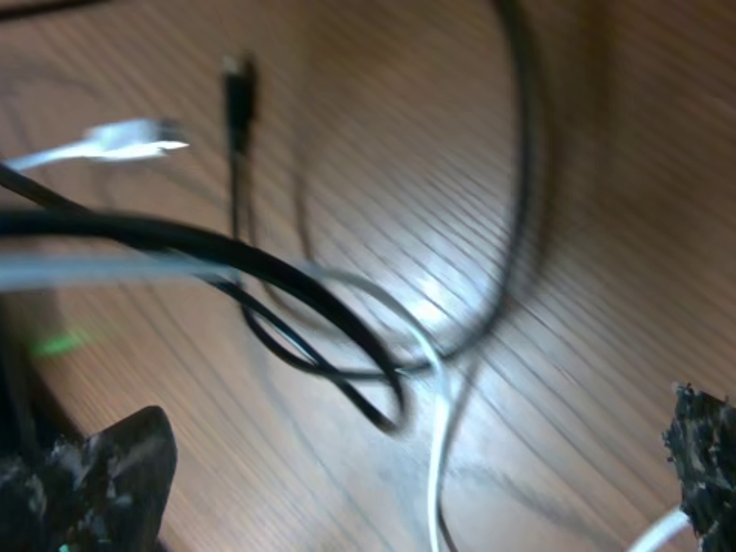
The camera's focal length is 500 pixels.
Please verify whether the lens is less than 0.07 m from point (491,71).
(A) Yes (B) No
B
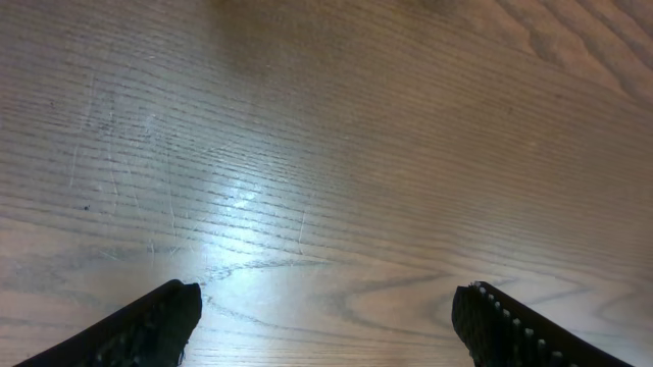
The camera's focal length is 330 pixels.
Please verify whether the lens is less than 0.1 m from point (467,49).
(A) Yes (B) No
B
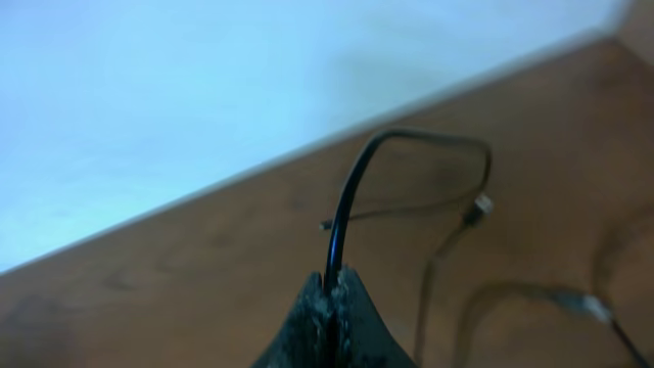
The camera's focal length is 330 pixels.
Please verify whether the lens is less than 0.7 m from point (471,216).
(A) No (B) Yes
B
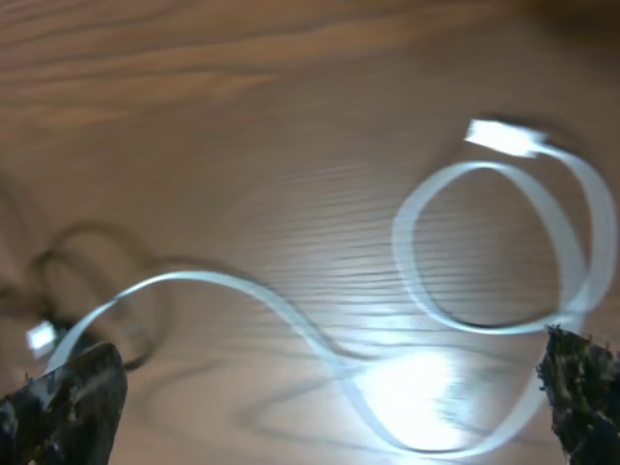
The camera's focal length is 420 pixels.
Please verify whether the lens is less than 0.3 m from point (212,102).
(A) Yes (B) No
A
